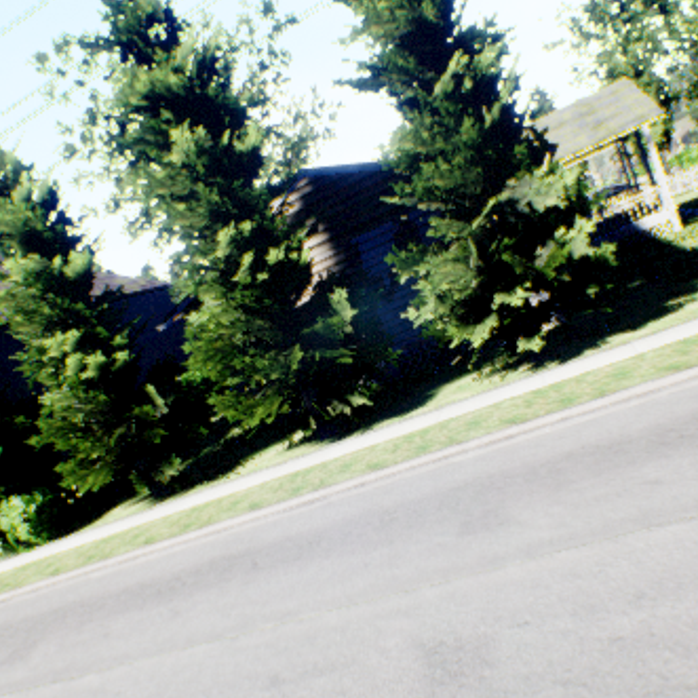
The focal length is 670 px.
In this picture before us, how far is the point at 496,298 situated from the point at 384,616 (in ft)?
27.9

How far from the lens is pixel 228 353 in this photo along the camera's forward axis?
1664cm

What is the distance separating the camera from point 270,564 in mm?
9951

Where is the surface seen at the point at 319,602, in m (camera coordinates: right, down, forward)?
(-0.36, 3.08, 7.98)

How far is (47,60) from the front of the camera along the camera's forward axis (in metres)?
34.5

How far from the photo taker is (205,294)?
16591 mm

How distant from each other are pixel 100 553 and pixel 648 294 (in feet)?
49.3

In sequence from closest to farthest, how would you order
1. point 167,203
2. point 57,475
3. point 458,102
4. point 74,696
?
point 74,696
point 458,102
point 167,203
point 57,475

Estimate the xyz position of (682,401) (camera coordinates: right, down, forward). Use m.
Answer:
(4.72, 0.77, 9.44)

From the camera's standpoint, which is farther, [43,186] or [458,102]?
[43,186]

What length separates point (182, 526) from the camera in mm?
14105

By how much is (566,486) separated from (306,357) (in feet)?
31.5

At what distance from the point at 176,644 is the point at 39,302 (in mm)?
12120

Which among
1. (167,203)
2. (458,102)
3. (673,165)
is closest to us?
(458,102)

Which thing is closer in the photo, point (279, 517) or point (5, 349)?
point (279, 517)

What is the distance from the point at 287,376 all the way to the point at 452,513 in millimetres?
7209

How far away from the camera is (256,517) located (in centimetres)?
1271

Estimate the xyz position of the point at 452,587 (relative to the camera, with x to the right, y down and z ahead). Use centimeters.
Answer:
(110, 254, 697)

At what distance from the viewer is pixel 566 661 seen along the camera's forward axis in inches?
200

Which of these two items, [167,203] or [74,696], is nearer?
[74,696]

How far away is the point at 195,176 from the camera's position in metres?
15.3

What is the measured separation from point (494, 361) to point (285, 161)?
194 feet

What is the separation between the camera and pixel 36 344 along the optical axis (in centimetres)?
1807
